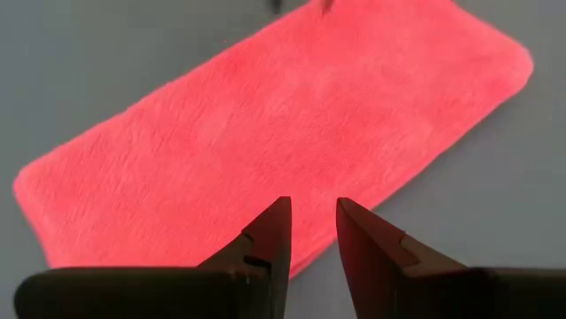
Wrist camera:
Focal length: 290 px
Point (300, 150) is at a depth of 7 inches.
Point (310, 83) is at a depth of 8 inches.
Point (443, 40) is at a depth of 8 inches.
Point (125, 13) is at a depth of 10 inches.
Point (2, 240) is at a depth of 7 inches.
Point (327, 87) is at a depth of 8 inches.
